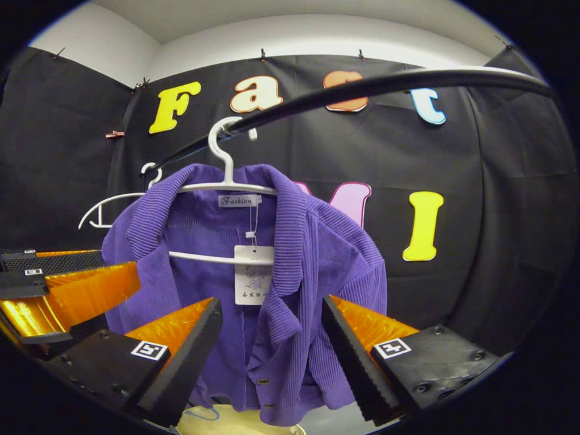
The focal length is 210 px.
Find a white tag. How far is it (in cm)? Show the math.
Location: (229, 200)
Edges: (218, 201), (261, 200)
Span in the image = sqrt((261 - 218)^2 + (201 - 200)^2) = 43 px
Real span: about 5.3 cm
Distance from the camera = focal length * real span / span in the image = 210 * 5.3 / 43 = 25.9 cm
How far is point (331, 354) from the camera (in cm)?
19.8
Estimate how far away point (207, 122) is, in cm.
81.2
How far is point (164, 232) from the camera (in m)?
0.22
